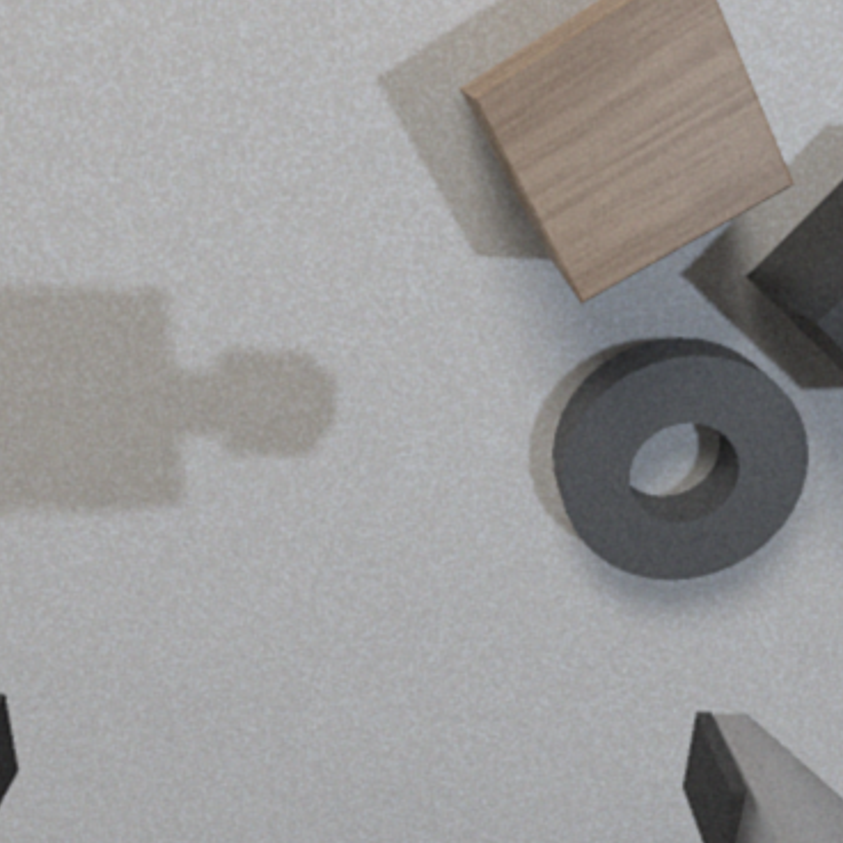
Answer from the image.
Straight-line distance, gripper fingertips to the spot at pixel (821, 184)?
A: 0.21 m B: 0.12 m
A
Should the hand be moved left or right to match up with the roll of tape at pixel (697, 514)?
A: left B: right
B
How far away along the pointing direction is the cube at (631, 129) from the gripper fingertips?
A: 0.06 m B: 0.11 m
B
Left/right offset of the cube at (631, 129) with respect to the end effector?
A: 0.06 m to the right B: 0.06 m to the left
A
